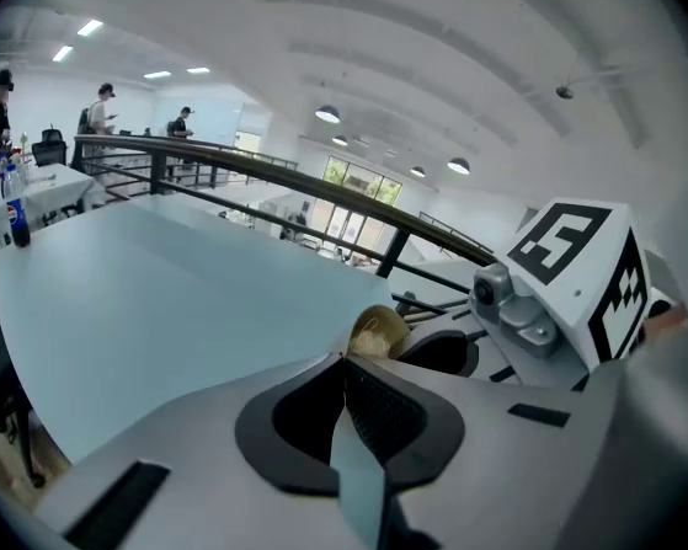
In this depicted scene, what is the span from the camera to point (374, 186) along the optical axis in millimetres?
6126

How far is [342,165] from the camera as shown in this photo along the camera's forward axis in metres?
5.890

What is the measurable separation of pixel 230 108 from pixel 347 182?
4.438m

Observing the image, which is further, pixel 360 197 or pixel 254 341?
pixel 360 197

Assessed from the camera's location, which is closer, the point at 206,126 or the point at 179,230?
the point at 179,230

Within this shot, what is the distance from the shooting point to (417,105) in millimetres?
3148

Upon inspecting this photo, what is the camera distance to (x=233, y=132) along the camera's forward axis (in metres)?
4.154

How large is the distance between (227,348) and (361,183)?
22.345ft

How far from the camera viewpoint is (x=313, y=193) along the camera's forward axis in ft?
2.457

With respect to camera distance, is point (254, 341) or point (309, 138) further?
point (309, 138)

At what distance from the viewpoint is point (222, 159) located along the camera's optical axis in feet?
2.188

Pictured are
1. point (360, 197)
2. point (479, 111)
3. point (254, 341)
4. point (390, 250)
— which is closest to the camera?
point (254, 341)

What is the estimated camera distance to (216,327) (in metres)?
0.319

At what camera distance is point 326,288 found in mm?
572

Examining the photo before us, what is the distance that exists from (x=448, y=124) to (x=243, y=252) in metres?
5.320

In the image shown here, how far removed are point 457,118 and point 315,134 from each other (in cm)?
461.3

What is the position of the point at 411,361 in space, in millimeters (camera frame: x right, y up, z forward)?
(54, -70, 140)

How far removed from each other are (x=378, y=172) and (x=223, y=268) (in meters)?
6.699

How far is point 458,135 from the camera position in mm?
3555

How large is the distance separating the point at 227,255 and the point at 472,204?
232.29 inches

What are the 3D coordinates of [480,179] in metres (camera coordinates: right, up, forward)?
(3.875, 2.638, 4.166)

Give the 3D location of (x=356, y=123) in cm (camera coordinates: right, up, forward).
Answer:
(40.1, 465.2, 468.7)

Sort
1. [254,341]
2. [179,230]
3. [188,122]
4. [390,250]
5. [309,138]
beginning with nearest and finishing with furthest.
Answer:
1. [254,341]
2. [179,230]
3. [390,250]
4. [188,122]
5. [309,138]
